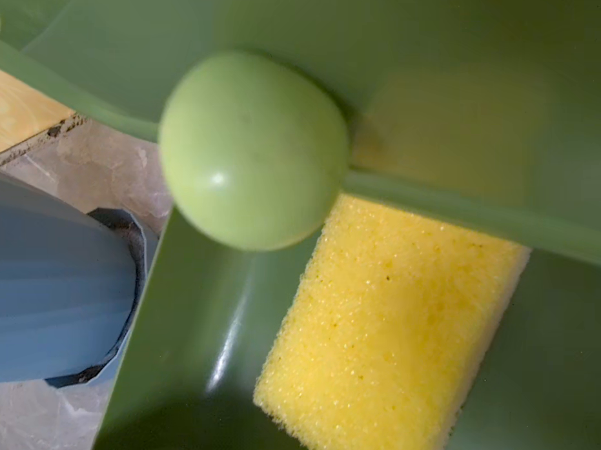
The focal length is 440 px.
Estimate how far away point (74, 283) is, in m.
0.275
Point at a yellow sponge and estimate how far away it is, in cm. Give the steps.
Location: (407, 283)
Endpoints: (288, 310), (468, 388)
Size in pixels = sqrt((468 - 288)**2 + (388 - 310)**2) = 196 px
Physical size ~ 6.5 cm
Distance = focal length * physical size / size in pixels = 440 * 6.5 / 196 = 14.6 cm
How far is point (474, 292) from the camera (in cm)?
13.0
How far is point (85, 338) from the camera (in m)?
0.291
